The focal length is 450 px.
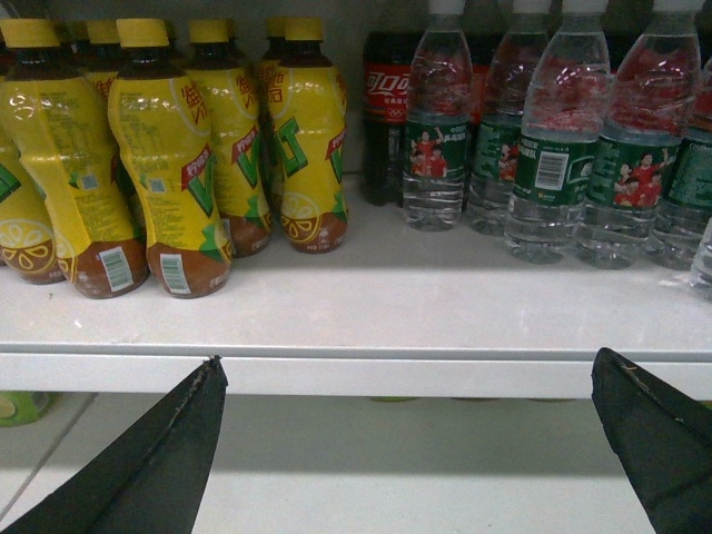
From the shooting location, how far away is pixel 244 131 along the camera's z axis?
0.38 m

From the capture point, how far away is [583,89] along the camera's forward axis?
0.35 metres

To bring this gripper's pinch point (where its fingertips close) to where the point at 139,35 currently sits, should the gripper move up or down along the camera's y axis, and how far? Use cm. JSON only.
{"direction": "up", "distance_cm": 18.0}

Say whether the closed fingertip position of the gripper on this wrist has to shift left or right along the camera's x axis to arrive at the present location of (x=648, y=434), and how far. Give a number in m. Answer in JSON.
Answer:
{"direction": "right", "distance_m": 0.045}

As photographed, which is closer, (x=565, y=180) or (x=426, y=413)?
(x=565, y=180)

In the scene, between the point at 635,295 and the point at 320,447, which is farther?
the point at 320,447

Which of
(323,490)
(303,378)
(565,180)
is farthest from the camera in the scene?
(323,490)

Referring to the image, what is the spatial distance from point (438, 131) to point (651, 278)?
236mm

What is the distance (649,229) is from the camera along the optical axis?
0.40 metres

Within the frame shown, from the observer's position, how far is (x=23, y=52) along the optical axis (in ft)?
0.96

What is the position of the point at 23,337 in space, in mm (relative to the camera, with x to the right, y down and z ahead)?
(-252, 44, 330)

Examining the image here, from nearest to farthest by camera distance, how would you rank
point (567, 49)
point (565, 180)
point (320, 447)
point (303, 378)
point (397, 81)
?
point (303, 378) → point (567, 49) → point (565, 180) → point (397, 81) → point (320, 447)

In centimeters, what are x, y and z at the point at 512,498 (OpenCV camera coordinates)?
(16.1, 24.2, 48.8)

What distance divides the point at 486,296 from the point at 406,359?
0.11 metres

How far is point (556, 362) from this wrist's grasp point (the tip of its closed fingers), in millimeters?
252

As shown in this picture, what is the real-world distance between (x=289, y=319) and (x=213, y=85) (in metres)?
0.20

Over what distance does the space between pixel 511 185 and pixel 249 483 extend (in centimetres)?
42.9

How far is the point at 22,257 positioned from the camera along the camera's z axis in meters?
0.37

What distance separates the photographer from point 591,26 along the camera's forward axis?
0.34 metres

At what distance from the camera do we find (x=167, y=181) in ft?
1.04

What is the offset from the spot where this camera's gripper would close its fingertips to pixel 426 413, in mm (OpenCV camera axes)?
(72, 155, 489)

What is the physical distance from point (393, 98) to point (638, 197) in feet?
0.83

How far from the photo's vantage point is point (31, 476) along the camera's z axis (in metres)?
0.51

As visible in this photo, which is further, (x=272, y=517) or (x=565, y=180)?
(x=272, y=517)

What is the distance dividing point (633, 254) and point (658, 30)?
18.2 centimetres

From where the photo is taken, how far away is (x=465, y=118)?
1.425 feet

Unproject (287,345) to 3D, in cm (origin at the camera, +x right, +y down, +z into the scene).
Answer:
(-5.6, 4.8, 32.4)
